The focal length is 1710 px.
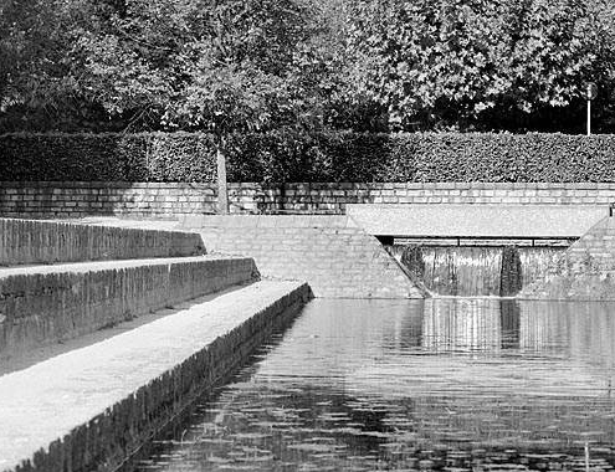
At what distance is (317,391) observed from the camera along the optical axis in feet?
49.3

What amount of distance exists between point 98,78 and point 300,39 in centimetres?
668

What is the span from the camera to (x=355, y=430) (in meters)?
12.0

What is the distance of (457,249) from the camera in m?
43.3

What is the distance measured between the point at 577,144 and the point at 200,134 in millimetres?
12424

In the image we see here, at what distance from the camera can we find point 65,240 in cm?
2208

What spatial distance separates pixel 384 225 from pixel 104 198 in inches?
511

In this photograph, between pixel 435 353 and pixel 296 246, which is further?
pixel 296 246

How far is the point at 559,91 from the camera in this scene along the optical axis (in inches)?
2353

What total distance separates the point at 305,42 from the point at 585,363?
1482 inches

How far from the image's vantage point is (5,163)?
5765cm

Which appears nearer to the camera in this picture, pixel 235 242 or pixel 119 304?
pixel 119 304

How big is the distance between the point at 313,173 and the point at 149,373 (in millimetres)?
45587

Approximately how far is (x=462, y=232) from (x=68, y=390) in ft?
121

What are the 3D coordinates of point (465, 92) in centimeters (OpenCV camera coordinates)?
(549, -499, 5937)

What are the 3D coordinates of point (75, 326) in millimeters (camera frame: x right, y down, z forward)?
(-2172, 842, 15979)

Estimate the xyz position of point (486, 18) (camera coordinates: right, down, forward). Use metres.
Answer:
(6.30, -7.68, 60.20)

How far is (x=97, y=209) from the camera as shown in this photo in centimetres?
5712

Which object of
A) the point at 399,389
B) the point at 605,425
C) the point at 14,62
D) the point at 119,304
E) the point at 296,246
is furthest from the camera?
the point at 14,62

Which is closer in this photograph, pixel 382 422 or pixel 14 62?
pixel 382 422

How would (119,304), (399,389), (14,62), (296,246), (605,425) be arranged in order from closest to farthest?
(605,425), (399,389), (119,304), (296,246), (14,62)

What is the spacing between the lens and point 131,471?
9.84 metres

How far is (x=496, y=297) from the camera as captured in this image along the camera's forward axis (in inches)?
1681
